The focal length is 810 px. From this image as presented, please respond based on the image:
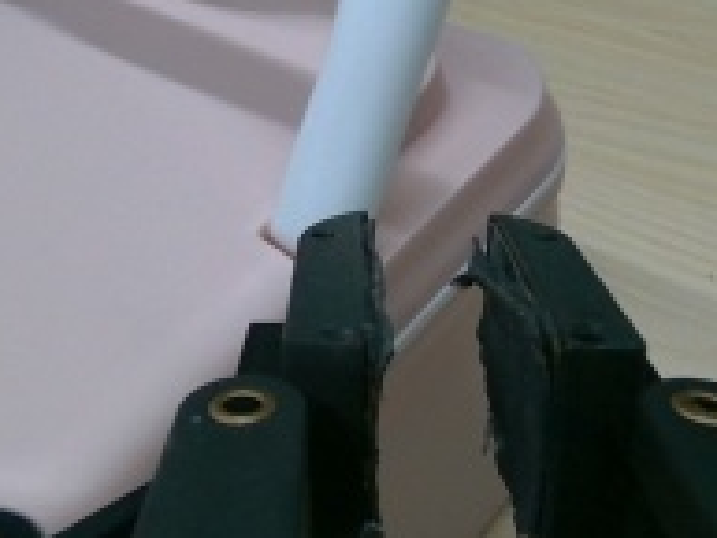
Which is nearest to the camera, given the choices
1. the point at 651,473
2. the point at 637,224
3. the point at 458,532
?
the point at 651,473

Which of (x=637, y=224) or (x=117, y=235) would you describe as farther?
(x=637, y=224)

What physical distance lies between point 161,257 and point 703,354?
0.213 metres

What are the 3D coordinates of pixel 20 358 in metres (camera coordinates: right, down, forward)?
(-0.061, 0.016, 0.146)

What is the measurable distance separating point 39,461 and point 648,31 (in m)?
0.389

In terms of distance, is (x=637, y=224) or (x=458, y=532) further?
(x=637, y=224)

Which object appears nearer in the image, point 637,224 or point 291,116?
point 291,116

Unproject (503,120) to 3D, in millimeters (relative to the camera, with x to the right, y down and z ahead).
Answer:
(31, -32, 171)

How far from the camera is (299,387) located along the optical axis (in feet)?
0.254

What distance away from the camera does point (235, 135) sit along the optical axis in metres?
0.175

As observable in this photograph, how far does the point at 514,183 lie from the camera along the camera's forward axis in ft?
0.567

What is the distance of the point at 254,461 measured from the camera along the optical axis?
0.065m

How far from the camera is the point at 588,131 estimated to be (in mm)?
376

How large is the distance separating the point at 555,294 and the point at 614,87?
1.113 feet

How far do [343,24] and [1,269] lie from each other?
3.32 inches

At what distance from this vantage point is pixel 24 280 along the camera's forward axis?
15.8 cm

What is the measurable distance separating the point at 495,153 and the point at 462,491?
108mm

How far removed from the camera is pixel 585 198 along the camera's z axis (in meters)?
0.349

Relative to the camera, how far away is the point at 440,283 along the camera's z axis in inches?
6.63

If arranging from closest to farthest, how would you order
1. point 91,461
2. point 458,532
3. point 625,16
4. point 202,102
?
point 91,461 → point 202,102 → point 458,532 → point 625,16

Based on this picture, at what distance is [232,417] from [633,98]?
1.175 feet

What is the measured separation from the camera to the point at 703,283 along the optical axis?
0.309 metres

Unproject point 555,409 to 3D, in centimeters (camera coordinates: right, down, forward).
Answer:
(1.8, 1.3, 7.6)
